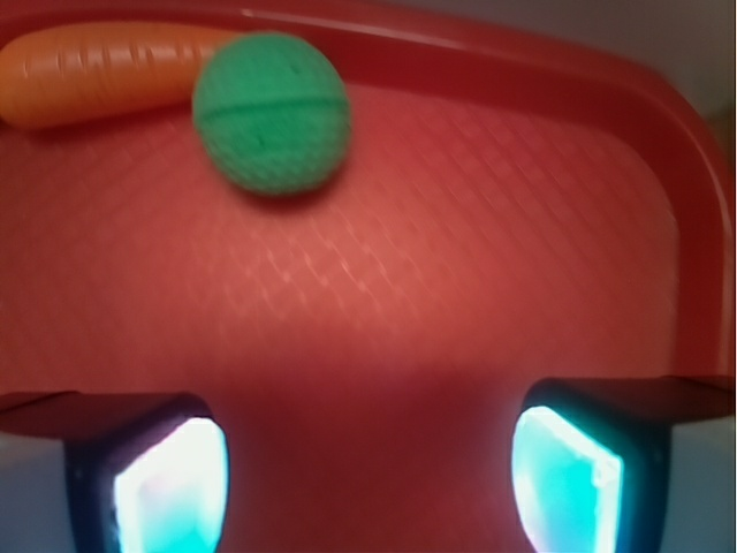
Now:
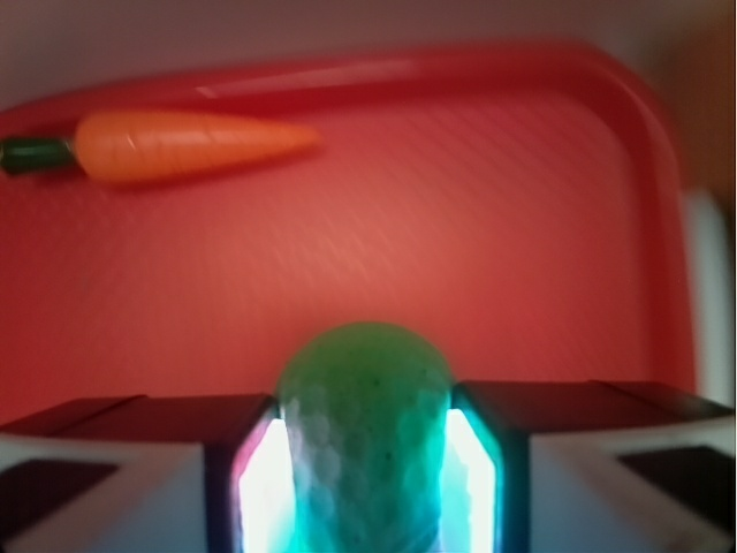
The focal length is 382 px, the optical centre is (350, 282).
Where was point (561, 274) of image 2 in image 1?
[541, 351]
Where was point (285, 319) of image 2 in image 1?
[164, 327]
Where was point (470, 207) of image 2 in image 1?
[442, 238]
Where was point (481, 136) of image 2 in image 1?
[477, 151]
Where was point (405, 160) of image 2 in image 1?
[372, 157]
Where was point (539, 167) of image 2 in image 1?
[542, 208]
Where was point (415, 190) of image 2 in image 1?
[375, 199]
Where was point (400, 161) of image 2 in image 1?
[365, 157]
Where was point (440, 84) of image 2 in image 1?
[438, 71]
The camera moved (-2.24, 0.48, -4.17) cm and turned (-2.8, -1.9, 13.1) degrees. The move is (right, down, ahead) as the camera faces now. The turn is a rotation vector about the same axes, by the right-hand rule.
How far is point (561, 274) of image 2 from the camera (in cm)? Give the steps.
In image 1: (541, 351)
Lens distortion: small
With the camera's turn undone = (541, 351) rotated by (2.8, 1.9, -13.1) degrees = (565, 286)
Disparity in y = 286 - 274 = 12 px
Pixels from centre = 286 - 282 = 4 px
Depth = (focal length × move down - pixels from centre × move ahead) / disparity = (382 × 0.48 - 4 × (-4.17)) / 12 = (183.36 - (-16.68)) / 12 = 200.04 / 12 = 16.7 cm
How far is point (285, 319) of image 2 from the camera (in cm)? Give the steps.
In image 1: (164, 327)
Lens distortion: small
With the camera's turn undone = (164, 327) rotated by (2.8, 1.9, -13.1) degrees = (193, 346)
Disparity in x = 193 - 285 = -92 px
Pixels from centre = 193 - 350 = -157 px
Depth = (focal length × move right - pixels from centre × move ahead) / disparity = (382 × (-2.24) - (-157) × (-4.17)) / (-92) = (-855.68 - 654.69) / (-92) = -1510.37 / (-92) = 16.4 cm
